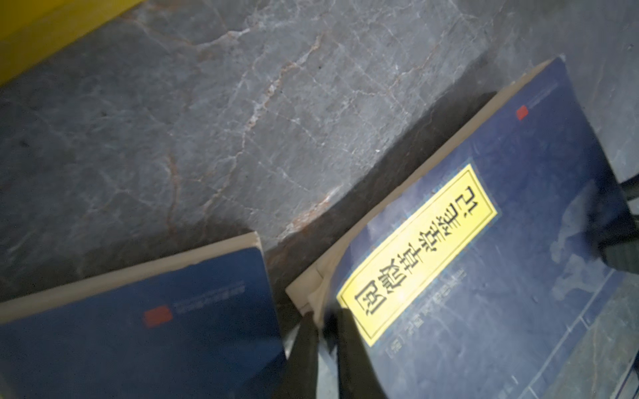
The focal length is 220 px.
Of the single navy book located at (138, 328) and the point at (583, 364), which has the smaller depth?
the single navy book located at (138, 328)
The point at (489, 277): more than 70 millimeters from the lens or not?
yes
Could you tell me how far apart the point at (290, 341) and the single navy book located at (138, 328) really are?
61 millimeters
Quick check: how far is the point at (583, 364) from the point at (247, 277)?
287 millimeters
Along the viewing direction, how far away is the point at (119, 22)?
85 millimeters
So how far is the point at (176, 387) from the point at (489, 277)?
146 millimeters
